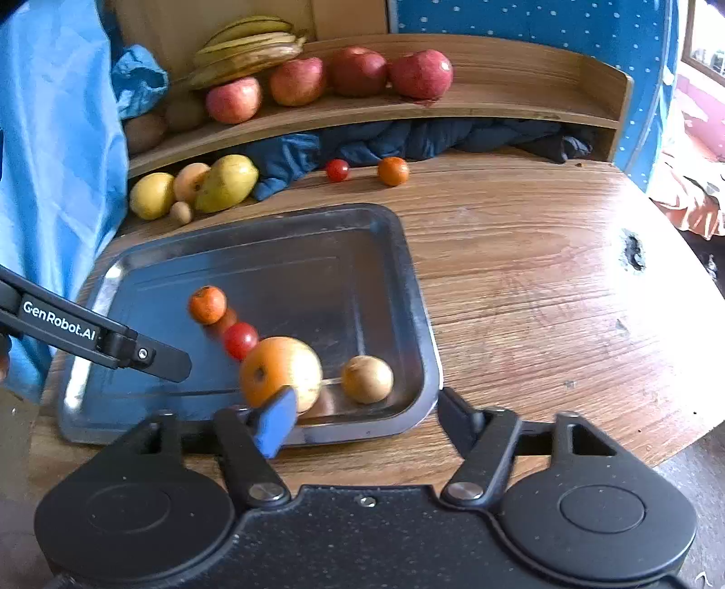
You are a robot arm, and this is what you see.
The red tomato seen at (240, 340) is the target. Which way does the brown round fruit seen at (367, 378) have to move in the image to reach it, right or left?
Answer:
left
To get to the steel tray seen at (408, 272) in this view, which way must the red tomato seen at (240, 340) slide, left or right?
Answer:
right
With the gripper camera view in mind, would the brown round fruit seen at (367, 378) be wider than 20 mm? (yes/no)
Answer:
yes
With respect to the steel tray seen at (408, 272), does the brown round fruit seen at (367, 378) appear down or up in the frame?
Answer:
down
